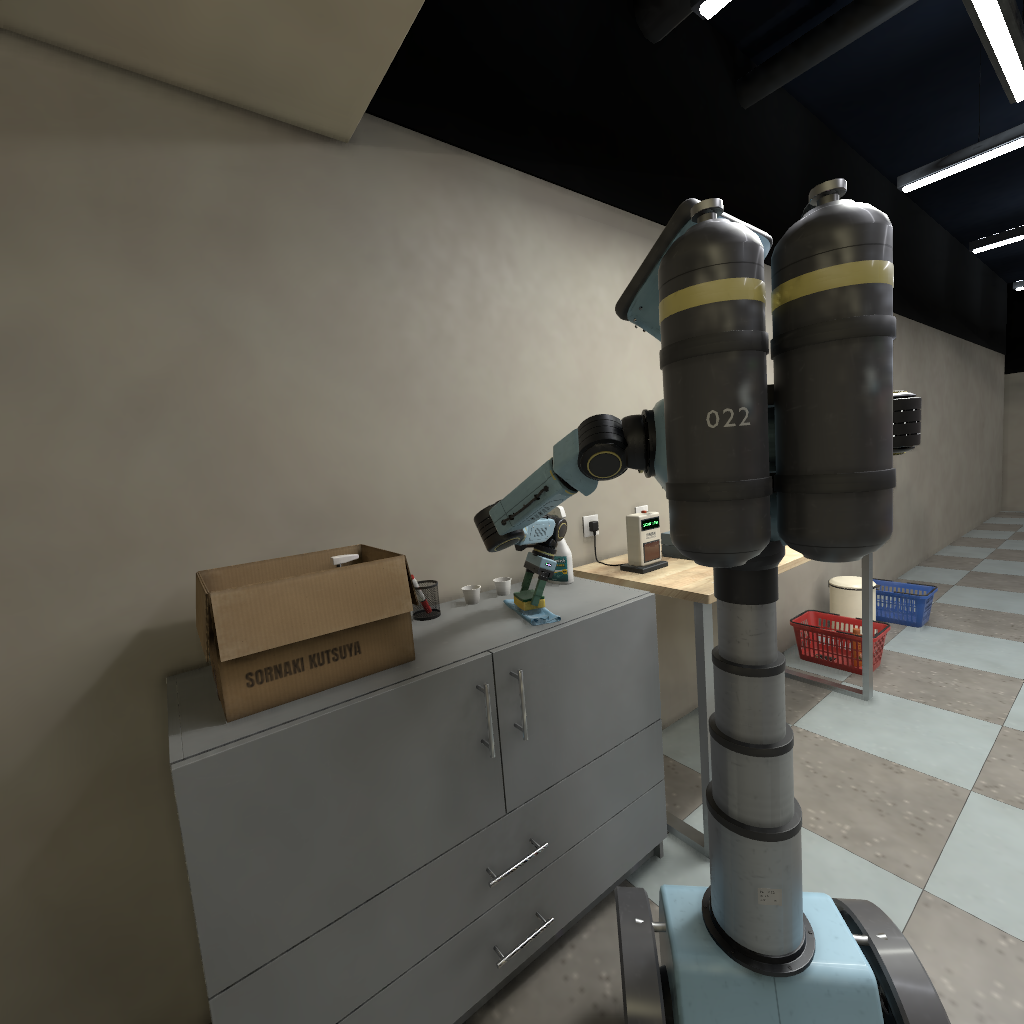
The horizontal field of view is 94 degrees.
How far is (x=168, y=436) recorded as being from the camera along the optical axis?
1.08 metres

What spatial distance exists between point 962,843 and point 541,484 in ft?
6.03

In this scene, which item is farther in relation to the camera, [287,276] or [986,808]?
[986,808]

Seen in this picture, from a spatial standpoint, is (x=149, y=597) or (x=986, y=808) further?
(x=986, y=808)

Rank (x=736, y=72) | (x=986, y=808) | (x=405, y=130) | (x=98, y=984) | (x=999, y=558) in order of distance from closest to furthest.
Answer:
(x=98, y=984) → (x=405, y=130) → (x=986, y=808) → (x=736, y=72) → (x=999, y=558)

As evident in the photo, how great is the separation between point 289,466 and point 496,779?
924mm

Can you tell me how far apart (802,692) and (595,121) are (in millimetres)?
2793

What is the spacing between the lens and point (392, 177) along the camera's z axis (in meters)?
1.37

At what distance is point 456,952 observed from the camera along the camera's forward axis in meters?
1.05

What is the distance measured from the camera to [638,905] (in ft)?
3.29

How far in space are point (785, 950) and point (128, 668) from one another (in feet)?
4.66

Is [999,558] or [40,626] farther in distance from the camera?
[999,558]

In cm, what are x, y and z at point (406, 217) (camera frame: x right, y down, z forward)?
(-31.1, -86.8, 139.6)

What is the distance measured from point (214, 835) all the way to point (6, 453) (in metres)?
0.83

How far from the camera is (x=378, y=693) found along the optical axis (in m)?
0.93

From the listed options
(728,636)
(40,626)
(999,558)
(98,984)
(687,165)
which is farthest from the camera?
(999,558)

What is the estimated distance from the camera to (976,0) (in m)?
1.36

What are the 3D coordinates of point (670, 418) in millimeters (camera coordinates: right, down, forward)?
(233, -137, 696)

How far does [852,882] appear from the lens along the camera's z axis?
139.3cm

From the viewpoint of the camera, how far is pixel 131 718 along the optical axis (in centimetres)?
105.3

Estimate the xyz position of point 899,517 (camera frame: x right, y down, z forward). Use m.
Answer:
(3.477, 0.049, 4.253)

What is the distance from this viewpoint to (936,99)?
2.90 m

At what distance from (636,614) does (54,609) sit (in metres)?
1.37
